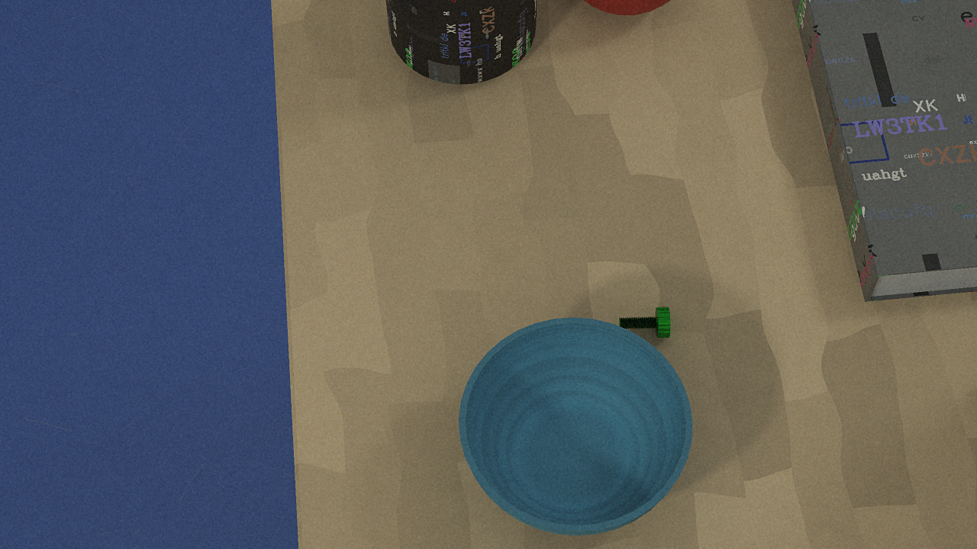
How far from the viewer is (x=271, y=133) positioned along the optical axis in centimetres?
159.0

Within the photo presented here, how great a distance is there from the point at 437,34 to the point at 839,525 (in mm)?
301

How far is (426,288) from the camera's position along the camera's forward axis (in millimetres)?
767

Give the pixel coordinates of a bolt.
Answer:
(651, 322)

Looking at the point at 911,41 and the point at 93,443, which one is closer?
the point at 911,41

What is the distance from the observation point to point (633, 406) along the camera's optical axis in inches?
28.46

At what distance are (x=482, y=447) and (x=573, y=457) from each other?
0.044 m

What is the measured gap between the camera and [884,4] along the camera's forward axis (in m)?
0.815

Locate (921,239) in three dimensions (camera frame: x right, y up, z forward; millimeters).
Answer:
(202, 16, 747)

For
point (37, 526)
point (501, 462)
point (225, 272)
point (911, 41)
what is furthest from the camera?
point (225, 272)

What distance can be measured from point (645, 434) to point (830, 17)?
246mm

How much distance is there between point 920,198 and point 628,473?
194 mm

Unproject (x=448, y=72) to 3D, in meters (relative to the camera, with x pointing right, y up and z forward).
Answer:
(-0.020, 0.102, 0.810)

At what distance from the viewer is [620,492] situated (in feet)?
2.326

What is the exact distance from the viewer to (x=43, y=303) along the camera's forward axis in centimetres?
149.9

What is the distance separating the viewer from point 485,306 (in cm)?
76.2

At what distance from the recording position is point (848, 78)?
0.793 meters

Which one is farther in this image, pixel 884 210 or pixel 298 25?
pixel 298 25
